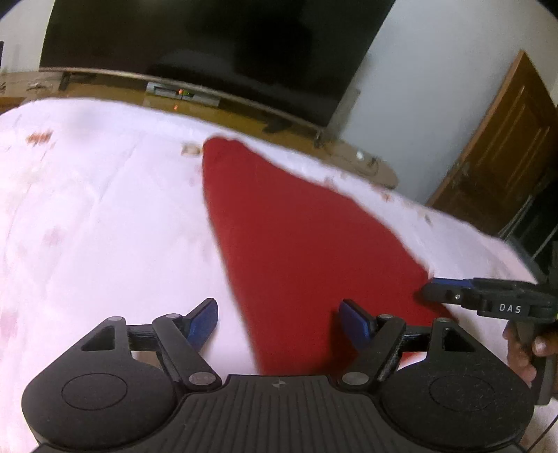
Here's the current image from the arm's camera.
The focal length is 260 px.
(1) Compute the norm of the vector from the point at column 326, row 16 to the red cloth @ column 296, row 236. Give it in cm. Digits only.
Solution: 84.1
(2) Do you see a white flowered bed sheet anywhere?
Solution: yes
